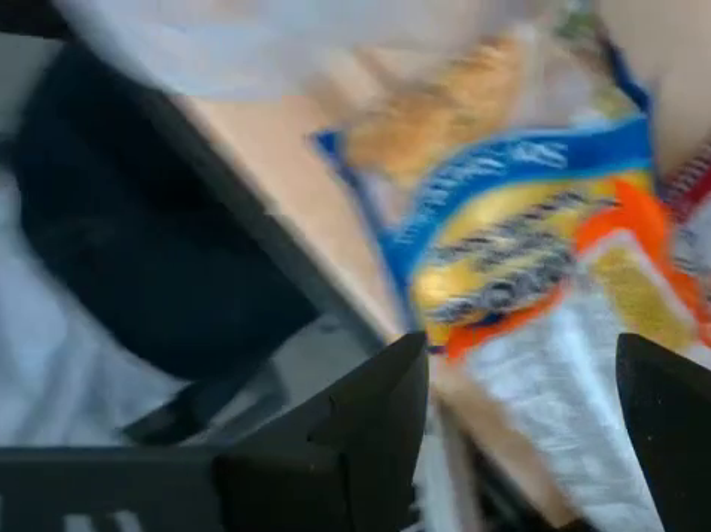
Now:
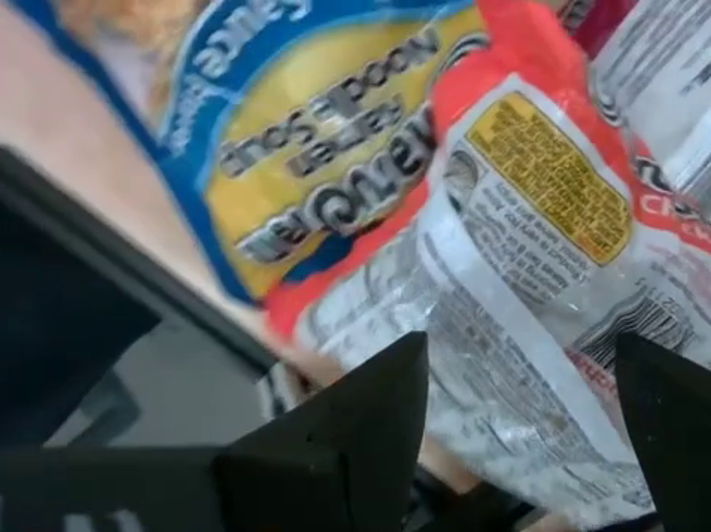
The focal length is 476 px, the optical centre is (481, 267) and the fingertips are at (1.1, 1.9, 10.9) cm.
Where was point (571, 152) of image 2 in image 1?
[652, 288]
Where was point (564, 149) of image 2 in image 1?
[648, 285]
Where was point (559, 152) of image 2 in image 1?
[644, 287]
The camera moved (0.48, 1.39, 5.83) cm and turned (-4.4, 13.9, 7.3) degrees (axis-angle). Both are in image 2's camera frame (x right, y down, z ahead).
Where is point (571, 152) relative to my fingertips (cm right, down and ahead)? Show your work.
Match in image 1: (652, 288)
Lens distortion: small
Corrected for the turn = (652, 288) rotated by (4.4, -13.9, -7.3) degrees = (529, 238)
Disparity in y = 238 - 152 = 86 px
Pixels from centre = 238 - 267 = -29 px
Depth = (focal length × move down - pixels from centre × move ahead) / disparity = (476 × 1.39 - (-29) × 5.83) / 86 = (661.64 - (-169.07)) / 86 = 830.71 / 86 = 9.7 cm
Right of the camera = (x - centre x) × depth / focal length = (571 - 481) × 9.7 / 476 = 1.8 cm
Down from the camera = (y - centre y) × depth / focal length = (152 - 267) × 9.7 / 476 = -2.3 cm
Offset = (right, down, depth) - fingertips = (1.8, -2.3, 9.7) - (1.1, 1.9, 10.9) = (0.7, -4.2, -1.2) cm
Would the fingertips close on that exact spot? no
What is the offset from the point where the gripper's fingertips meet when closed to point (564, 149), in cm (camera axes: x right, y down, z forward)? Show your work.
Match in image 1: (648, 285)
Lens distortion: small
Corrected for the turn = (648, 285) rotated by (4.4, -13.9, -7.3) degrees = (525, 235)
Disparity in y = 235 - 149 = 86 px
Pixels from centre = 235 - 267 = -32 px
Depth = (focal length × move down - pixels from centre × move ahead) / disparity = (476 × 1.39 - (-32) × 5.83) / 86 = (661.64 - (-186.56)) / 86 = 848.2 / 86 = 9.9 cm
Right of the camera = (x - centre x) × depth / focal length = (564 - 481) × 9.9 / 476 = 1.7 cm
Down from the camera = (y - centre y) × depth / focal length = (149 - 267) × 9.9 / 476 = -2.5 cm
Offset = (right, down, depth) - fingertips = (1.7, -2.5, 9.9) - (1.1, 1.9, 10.9) = (0.6, -4.4, -1.0) cm
Would the fingertips close on that exact spot? no
